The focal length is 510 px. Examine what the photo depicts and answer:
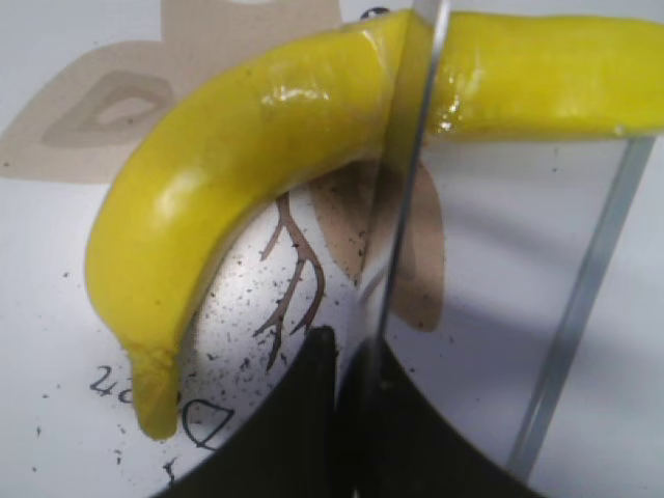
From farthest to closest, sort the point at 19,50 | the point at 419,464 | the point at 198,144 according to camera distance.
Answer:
the point at 19,50
the point at 198,144
the point at 419,464

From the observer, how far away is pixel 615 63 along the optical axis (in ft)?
0.408

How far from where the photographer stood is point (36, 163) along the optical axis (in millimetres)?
149

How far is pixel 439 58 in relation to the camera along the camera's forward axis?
0.121 m

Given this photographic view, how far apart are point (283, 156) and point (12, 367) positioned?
10.4 centimetres

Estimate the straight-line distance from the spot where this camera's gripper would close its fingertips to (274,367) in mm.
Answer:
41

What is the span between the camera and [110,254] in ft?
0.408

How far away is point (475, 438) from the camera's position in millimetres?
162

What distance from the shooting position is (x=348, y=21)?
0.154 meters

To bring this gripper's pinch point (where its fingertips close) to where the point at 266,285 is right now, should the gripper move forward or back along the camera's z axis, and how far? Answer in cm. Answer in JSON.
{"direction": "forward", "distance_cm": 3.4}

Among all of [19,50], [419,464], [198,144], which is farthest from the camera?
[19,50]

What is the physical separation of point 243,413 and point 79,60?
0.114 meters

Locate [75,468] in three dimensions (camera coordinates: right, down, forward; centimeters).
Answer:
(-7.8, 7.0, 15.3)

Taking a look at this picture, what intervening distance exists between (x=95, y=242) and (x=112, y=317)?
20mm

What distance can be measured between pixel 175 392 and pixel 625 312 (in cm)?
14.3

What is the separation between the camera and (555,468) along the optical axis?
17.0 centimetres

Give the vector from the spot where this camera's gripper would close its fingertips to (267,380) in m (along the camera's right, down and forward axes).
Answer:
(-0.023, 0.012, 0.035)

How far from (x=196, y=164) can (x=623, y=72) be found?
105 millimetres

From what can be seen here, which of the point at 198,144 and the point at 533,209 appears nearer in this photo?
the point at 198,144

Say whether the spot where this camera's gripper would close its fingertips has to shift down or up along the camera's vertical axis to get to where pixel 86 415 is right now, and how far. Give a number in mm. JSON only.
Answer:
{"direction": "down", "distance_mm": 22}

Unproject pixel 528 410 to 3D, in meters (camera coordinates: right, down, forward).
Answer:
(0.061, 0.056, 0.162)

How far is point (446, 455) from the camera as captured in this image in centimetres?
7.0

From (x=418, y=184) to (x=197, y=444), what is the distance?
104 millimetres

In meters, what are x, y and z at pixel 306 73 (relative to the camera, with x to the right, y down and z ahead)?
(-0.007, -0.038, 0.121)

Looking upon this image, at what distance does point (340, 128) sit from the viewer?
0.124 meters

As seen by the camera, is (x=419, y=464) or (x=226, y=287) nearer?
(x=419, y=464)

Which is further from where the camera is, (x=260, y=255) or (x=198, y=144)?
(x=260, y=255)
